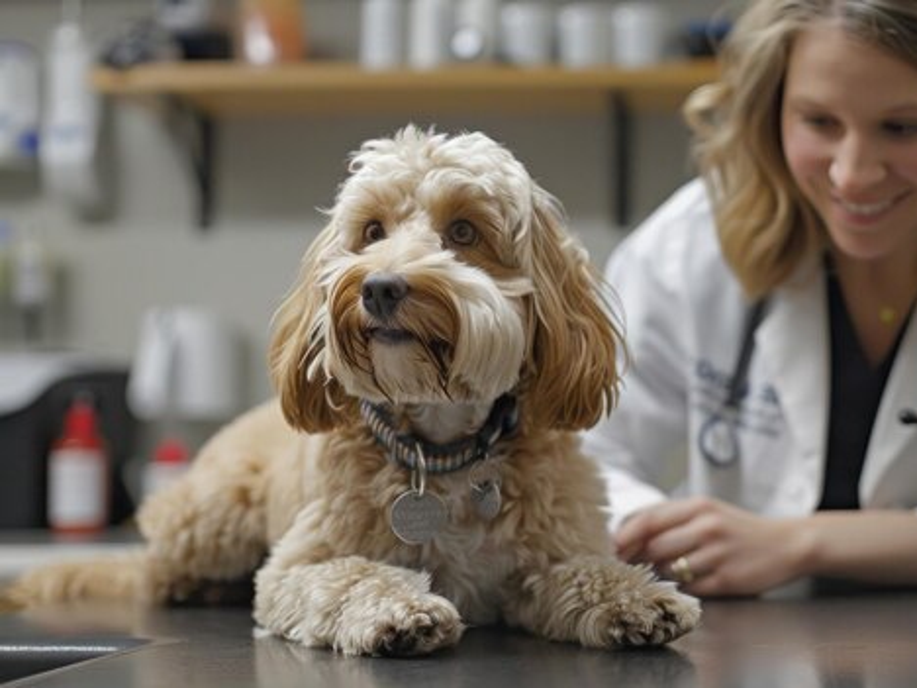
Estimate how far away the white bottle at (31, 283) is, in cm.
289.5
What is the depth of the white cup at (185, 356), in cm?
276.4
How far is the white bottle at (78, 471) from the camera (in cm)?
254.3
